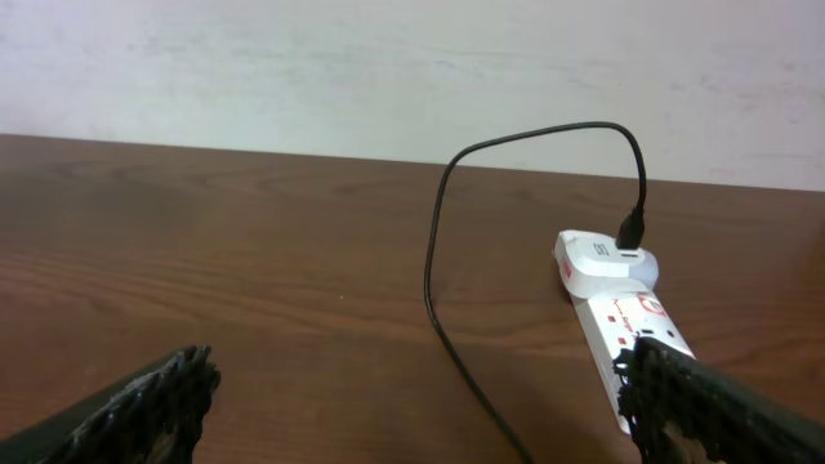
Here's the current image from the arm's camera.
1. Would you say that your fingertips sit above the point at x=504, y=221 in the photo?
No
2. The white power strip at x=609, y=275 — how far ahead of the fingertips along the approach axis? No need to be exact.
0.21m
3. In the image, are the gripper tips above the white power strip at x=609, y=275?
No
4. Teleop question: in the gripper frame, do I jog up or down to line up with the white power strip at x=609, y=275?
Down
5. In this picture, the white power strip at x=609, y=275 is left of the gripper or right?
Right
